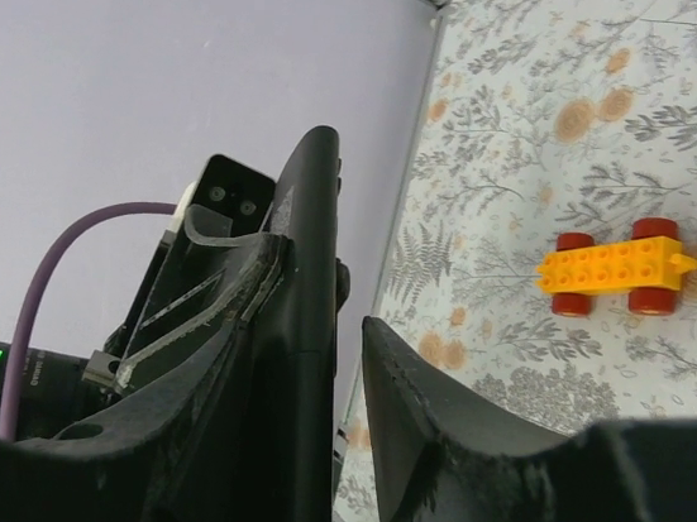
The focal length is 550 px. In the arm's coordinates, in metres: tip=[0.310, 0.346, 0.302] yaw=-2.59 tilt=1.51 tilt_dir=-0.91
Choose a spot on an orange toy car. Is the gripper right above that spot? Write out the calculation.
Orange toy car: pixel (615, 267)
Going straight down, the gripper lands at: (307, 331)
Error right in the picture ≈ -0.067 m, after correcting for the viewing angle (in raw pixels, the point is right of the landing spot)
Error up in the picture ≈ 0.132 m
Picture right, in the arm's axes = (cos(yaw), sin(yaw)) = (cos(-2.59), sin(-2.59)) = (-0.852, -0.524)
Picture up, in the arm's axes = (-sin(yaw), cos(yaw)) = (0.524, -0.852)
Move = error right × picture right + error up × picture up = -0.067 × (-0.852, -0.524) + 0.132 × (0.524, -0.852) = (0.126, -0.077) m
New position = tip + move = (0.310, 0.346) + (0.126, -0.077) = (0.436, 0.269) m
Length of the move = √(0.126² + (-0.077)²) = 0.148 m
Lined up (within 0.02 m)? 0.148 ≥ 0.02, so no
